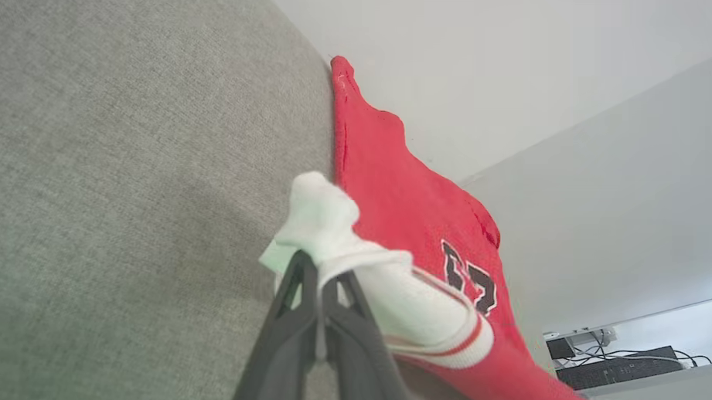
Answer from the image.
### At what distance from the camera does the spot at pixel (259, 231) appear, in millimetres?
That's 185 millimetres.

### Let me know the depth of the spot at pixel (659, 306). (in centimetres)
It's roughly 108.3 centimetres from the lens.

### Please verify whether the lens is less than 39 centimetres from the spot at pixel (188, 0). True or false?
true

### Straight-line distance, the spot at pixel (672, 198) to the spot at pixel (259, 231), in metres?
The distance is about 0.922 metres.

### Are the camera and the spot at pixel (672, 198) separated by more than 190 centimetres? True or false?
false

